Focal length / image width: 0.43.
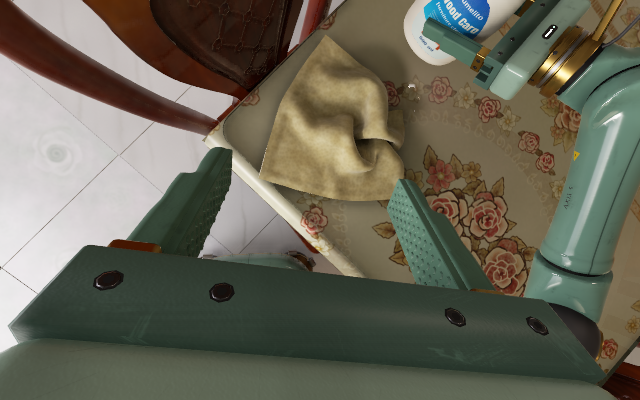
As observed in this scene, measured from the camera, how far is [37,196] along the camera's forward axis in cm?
109.0

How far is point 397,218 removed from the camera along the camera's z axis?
0.145 m

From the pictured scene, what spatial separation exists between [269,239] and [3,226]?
0.977 m

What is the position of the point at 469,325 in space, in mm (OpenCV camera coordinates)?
(33, 27, 63)

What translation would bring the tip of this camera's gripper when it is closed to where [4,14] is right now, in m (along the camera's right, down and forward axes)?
(-0.223, -0.123, 0.056)

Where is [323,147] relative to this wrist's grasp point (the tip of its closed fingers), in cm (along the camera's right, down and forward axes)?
(0.8, -7.3, 30.8)

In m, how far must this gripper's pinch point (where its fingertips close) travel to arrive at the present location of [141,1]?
0.282

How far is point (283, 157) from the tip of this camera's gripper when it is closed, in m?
0.318

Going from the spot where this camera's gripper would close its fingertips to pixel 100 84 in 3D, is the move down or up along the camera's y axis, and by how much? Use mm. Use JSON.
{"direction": "up", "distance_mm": 113}

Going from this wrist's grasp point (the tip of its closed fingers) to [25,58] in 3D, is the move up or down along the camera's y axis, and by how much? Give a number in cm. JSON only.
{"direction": "up", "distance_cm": 10.6}

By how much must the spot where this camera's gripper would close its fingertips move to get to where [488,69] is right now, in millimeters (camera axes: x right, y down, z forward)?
(191, -136, 173)

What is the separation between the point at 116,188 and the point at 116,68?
1.490 feet

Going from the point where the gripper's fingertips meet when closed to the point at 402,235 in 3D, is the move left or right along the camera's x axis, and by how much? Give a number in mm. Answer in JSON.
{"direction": "right", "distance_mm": 42}

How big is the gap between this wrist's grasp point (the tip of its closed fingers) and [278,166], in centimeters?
31.7

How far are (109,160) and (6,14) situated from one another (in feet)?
3.559

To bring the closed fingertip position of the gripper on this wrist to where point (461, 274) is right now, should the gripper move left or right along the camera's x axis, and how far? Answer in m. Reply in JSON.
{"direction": "right", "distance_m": 0.050}

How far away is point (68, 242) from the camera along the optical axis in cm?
112.2

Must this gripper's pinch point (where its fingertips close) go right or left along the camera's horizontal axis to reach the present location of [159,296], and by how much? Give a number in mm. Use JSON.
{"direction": "left", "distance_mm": 27}

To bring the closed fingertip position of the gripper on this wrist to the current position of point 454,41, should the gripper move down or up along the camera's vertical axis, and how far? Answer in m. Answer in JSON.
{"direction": "up", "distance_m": 0.170}

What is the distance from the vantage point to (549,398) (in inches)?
2.05
